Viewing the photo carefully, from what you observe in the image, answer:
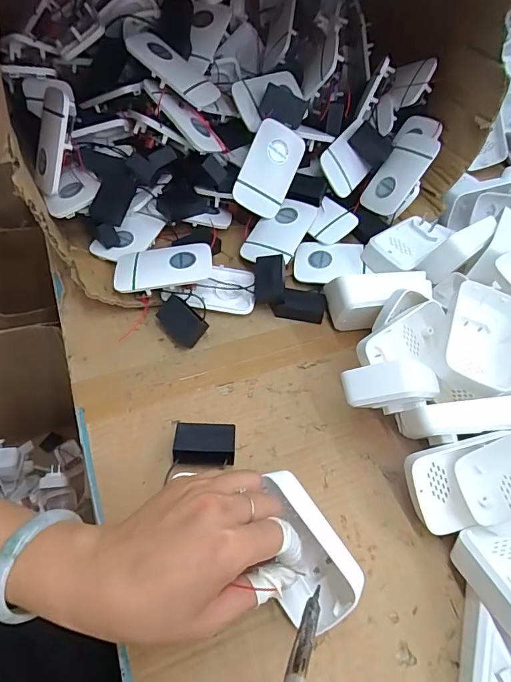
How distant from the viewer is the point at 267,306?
18.09 inches

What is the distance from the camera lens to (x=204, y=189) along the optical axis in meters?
0.50

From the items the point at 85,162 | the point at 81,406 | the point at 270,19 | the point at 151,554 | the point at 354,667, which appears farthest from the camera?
the point at 270,19

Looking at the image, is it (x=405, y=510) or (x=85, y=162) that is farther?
(x=85, y=162)

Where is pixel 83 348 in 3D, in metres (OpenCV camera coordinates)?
(-0.164, 0.007, 0.413)

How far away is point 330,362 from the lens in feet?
1.39

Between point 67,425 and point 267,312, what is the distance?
0.90 meters

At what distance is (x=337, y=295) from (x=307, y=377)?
0.09m

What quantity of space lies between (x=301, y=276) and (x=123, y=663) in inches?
14.48

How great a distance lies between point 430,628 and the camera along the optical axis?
0.29 meters

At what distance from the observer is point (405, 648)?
0.29 metres

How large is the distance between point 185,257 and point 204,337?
8.4 cm

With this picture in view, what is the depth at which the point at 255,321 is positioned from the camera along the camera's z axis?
17.85 inches

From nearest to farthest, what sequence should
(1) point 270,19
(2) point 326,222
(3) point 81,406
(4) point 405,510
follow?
(4) point 405,510, (3) point 81,406, (2) point 326,222, (1) point 270,19

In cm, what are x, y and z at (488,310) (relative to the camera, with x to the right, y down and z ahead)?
(20.9, -2.7, 39.1)

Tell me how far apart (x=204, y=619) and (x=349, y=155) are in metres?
0.50

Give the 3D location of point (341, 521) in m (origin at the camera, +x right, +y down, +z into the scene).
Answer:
(0.066, 0.138, 0.333)

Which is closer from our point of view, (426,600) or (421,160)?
(426,600)

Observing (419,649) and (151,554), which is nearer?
(151,554)

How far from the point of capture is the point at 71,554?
24.3cm

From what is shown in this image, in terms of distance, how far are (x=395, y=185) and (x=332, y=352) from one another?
22.1cm

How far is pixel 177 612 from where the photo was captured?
22.7 centimetres

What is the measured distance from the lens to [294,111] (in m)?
0.48
